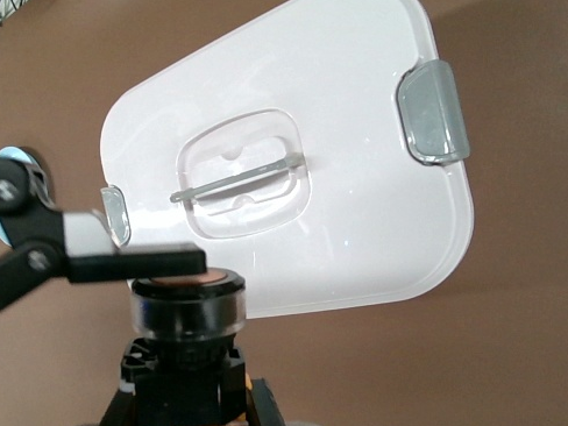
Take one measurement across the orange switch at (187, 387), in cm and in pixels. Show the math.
Actual size ~ 3.3 cm
Endpoints: (134, 391), (247, 383)
Apparent size = sqrt((247 - 134)**2 + (391 - 383)**2) = 113 px
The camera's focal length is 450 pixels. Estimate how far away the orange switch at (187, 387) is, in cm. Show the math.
Depth = focal length * actual size / apparent size = 450 * 3.3 / 113 = 13.1 cm
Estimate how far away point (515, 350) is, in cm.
41.0
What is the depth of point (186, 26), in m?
0.58
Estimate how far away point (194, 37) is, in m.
0.57
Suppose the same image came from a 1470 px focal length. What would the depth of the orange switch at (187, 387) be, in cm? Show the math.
Depth = focal length * actual size / apparent size = 1470 * 3.3 / 113 = 42.9 cm
